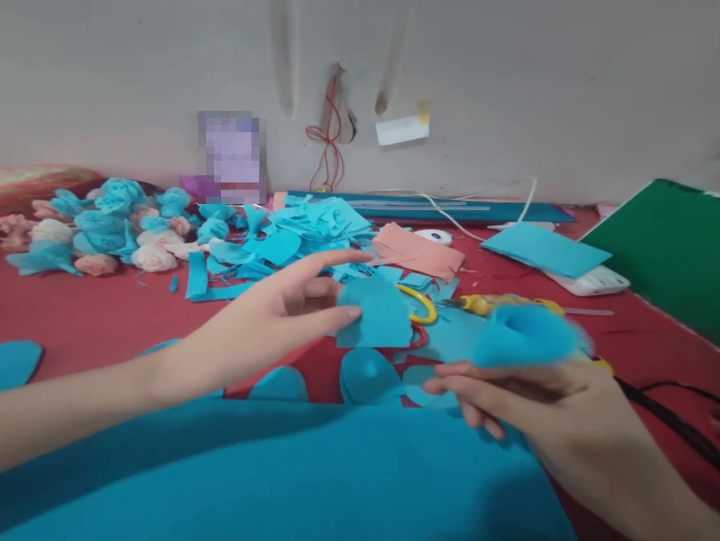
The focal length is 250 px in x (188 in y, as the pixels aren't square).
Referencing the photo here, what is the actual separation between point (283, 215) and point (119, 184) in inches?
7.59

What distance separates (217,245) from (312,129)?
264 mm

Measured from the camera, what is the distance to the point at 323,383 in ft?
0.66

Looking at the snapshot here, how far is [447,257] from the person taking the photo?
34.9 cm

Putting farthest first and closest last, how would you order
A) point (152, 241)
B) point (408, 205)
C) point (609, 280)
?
point (408, 205) > point (609, 280) > point (152, 241)

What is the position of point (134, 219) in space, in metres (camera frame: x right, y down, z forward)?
(-0.264, -0.078, 0.266)

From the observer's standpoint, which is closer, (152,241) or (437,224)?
(152,241)

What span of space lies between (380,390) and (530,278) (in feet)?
0.94

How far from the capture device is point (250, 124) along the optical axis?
348 mm

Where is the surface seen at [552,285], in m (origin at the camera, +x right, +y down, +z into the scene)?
(0.250, 0.026, 0.356)

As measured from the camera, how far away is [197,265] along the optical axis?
276mm

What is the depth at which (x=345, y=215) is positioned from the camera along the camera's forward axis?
367mm

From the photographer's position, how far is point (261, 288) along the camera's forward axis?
0.13m

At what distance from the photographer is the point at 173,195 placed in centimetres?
29.1

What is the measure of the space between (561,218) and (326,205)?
1.496 feet

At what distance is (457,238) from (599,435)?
13.78 inches

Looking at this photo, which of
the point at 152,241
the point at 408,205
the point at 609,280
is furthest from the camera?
the point at 408,205

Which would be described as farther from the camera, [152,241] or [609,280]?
[609,280]

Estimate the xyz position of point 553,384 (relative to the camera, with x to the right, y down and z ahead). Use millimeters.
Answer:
(95, 75, 135)

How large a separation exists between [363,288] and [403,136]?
0.36 m

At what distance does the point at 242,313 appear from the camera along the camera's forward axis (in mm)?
119

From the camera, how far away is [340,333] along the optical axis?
15.0 cm

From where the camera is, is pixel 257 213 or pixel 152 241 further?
pixel 257 213
